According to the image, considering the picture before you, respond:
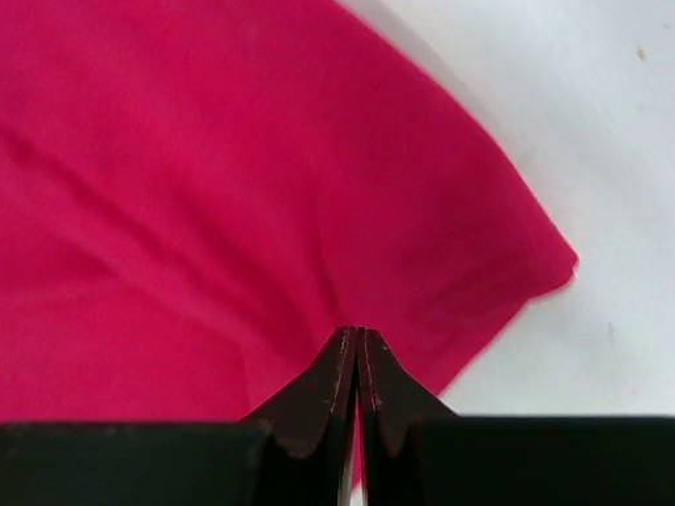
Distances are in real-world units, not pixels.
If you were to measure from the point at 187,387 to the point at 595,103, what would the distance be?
195 millimetres

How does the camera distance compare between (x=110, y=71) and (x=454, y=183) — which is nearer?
(x=110, y=71)

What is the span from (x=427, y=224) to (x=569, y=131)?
6.4 centimetres

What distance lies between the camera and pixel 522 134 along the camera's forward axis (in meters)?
0.190

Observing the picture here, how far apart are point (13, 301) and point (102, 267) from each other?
0.036 meters

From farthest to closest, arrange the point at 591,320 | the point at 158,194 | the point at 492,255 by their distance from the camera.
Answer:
the point at 591,320 → the point at 492,255 → the point at 158,194

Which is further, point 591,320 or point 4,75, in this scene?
point 591,320

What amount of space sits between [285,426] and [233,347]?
138 millimetres

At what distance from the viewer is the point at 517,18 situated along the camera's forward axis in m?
0.173

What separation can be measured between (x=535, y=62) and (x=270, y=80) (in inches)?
3.64

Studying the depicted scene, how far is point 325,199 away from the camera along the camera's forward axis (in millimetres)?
190

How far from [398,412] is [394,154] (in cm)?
11.9

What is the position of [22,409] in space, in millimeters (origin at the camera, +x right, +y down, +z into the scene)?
(-127, 64, 209)

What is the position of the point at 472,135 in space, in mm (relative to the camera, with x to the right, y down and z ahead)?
(48, -42, 183)

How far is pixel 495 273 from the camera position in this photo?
20.7 centimetres

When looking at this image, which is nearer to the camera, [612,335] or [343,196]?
[343,196]

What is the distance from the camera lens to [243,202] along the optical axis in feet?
0.603

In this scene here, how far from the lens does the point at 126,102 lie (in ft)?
0.546

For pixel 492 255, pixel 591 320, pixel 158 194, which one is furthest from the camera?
pixel 591 320

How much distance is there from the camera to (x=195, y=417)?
0.219 m

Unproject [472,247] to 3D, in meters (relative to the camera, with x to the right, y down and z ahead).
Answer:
(0.053, -0.002, 0.201)

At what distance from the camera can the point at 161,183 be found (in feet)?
0.583

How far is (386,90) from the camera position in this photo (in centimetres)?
17.5
